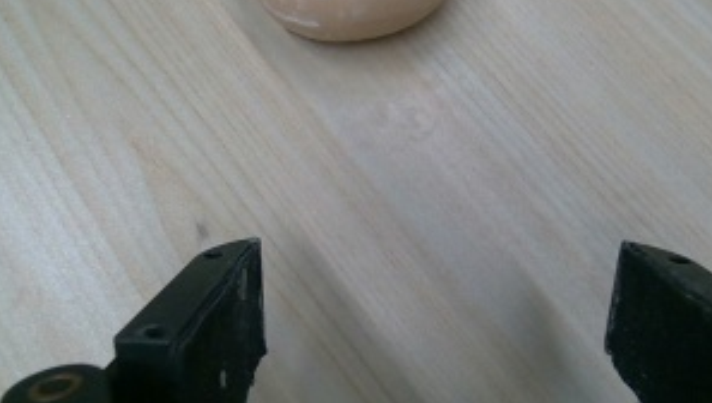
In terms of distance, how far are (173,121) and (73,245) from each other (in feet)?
0.124

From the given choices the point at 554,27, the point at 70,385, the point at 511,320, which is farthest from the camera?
the point at 554,27

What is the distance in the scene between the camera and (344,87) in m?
0.134

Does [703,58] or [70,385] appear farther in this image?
[703,58]

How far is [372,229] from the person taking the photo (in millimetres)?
124

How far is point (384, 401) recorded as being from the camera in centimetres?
11.2

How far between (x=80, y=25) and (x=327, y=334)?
102 mm

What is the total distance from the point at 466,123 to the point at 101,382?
3.88 inches

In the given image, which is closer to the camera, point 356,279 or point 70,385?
point 70,385

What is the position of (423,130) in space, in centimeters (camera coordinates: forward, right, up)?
(13.0, 1.7, 1.7)

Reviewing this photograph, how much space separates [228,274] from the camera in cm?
7.9

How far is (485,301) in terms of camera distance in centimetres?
11.8

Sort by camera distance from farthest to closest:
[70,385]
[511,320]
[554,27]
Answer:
1. [554,27]
2. [511,320]
3. [70,385]

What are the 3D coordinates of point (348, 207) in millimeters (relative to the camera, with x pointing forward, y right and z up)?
(125, -1, -2)

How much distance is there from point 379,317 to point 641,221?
67 millimetres

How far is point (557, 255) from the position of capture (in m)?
0.120

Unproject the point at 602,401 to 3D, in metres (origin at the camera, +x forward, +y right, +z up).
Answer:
(0.111, 0.055, -0.045)

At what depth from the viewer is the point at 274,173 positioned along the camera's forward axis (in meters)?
0.128

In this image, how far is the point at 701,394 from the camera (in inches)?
2.59

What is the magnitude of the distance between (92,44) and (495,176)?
0.353ft

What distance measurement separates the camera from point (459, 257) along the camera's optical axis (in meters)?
0.121

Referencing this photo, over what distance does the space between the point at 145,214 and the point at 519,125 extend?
93 mm
